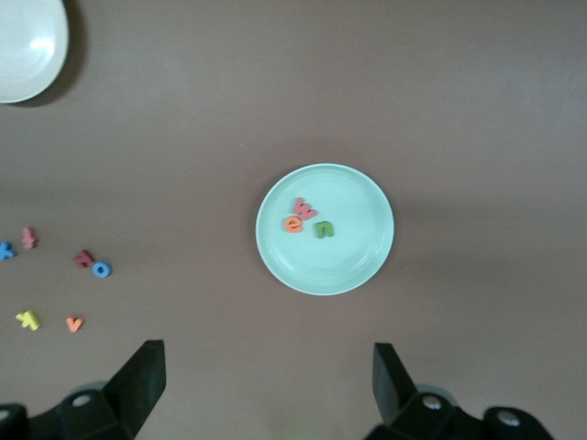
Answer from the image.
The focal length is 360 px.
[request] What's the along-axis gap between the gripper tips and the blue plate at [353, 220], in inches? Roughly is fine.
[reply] approx. 14 in
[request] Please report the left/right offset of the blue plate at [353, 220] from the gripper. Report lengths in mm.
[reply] right: 100 mm
